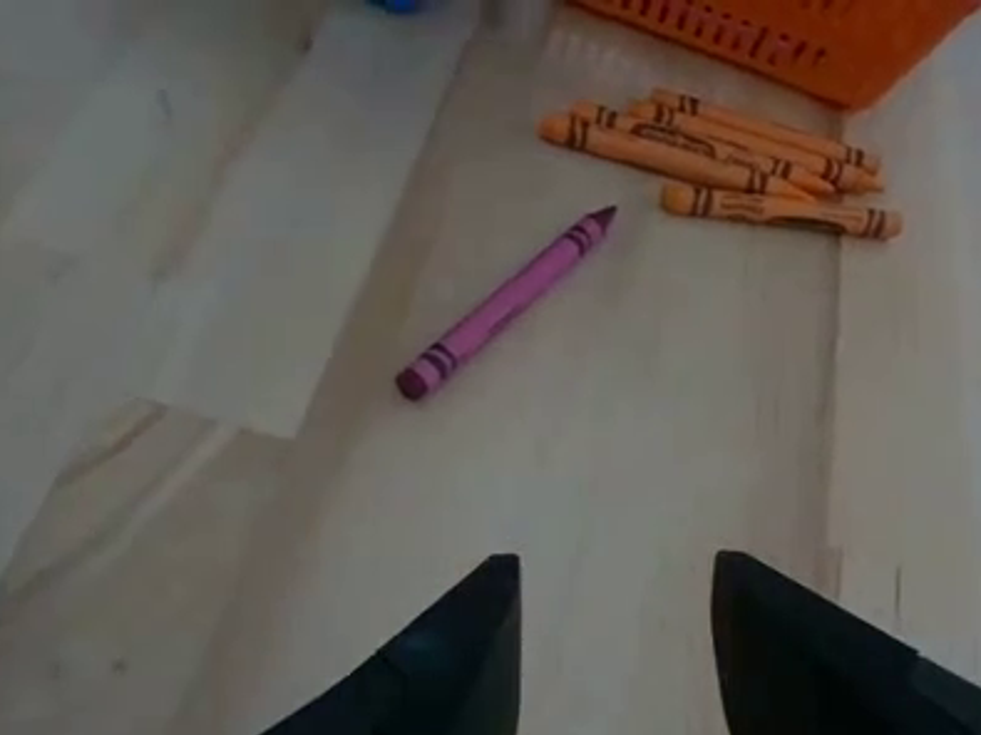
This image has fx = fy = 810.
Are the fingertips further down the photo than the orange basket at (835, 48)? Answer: yes
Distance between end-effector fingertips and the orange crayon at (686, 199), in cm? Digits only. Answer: 17.7
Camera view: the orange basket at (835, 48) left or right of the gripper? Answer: right
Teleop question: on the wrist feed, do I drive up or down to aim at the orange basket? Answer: up
